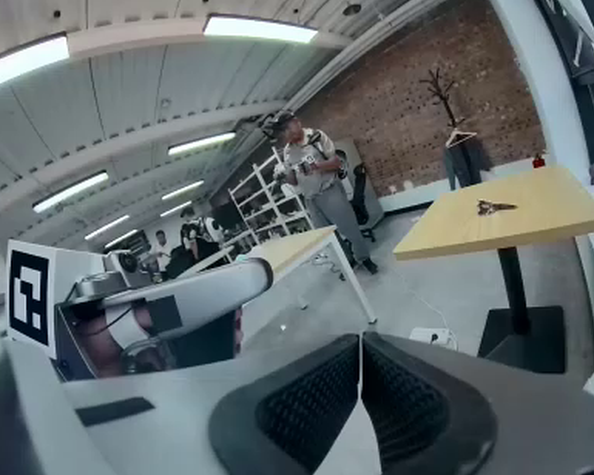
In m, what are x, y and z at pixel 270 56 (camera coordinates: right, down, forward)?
(-0.493, -2.475, 2.780)

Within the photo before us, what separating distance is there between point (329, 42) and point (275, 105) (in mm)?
1958

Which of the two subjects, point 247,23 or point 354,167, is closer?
point 247,23

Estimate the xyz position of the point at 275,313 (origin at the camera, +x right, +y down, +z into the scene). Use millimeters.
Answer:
(-249, 824, 2553)

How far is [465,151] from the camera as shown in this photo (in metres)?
2.23

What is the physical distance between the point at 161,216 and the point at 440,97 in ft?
22.42

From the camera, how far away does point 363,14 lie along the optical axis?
2.25 m

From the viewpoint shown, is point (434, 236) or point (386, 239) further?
point (386, 239)

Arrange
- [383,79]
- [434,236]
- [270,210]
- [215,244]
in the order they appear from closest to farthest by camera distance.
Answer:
[434,236], [383,79], [215,244], [270,210]

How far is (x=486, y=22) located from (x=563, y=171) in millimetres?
2676

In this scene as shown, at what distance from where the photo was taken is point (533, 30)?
0.70m

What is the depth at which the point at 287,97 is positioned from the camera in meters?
4.41

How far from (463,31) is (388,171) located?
2.29m

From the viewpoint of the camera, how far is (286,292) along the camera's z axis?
9.790 ft

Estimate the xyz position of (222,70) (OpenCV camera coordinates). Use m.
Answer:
(-1.091, -2.155, 2.718)

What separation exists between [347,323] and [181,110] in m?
3.67

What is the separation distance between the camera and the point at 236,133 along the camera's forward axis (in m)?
4.67

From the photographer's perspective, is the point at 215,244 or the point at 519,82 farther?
the point at 215,244

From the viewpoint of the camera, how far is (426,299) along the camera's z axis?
1453 millimetres

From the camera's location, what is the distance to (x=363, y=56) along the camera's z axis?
280.8 centimetres

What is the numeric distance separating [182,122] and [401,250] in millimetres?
3938

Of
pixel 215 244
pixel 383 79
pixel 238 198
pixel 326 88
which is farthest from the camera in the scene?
pixel 238 198

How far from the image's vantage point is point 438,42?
1.98 meters
